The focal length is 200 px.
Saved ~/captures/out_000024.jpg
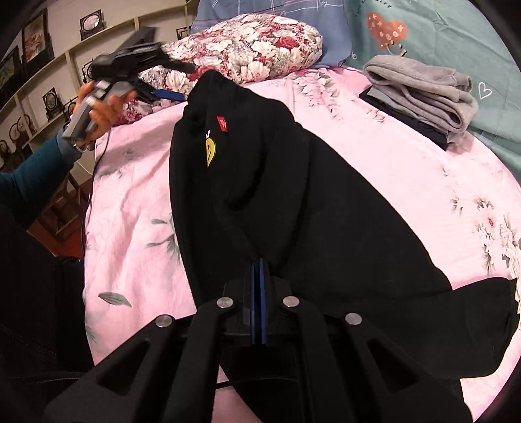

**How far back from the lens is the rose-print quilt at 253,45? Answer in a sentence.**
The estimated depth of the rose-print quilt at 253,45 from the camera is 443 mm.

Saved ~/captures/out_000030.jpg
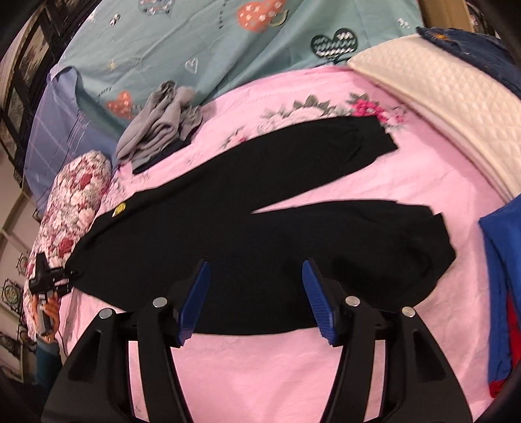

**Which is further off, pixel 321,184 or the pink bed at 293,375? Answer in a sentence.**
When pixel 321,184 and the pink bed at 293,375 are compared by camera distance, the farther is pixel 321,184.

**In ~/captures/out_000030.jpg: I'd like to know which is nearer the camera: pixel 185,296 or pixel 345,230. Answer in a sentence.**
Of pixel 345,230 and pixel 185,296, the one nearer the lens is pixel 185,296.

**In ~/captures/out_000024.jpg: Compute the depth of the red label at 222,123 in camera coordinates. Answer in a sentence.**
Looking through the camera, the red label at 222,123 is about 235 mm away.

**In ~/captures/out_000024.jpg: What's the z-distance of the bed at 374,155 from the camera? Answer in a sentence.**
The z-distance from the camera to the bed at 374,155 is 266 mm.

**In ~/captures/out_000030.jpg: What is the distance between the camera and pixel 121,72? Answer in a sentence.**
The scene depth at pixel 121,72 is 446 mm.

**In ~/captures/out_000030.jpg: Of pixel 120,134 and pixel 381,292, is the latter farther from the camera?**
No.

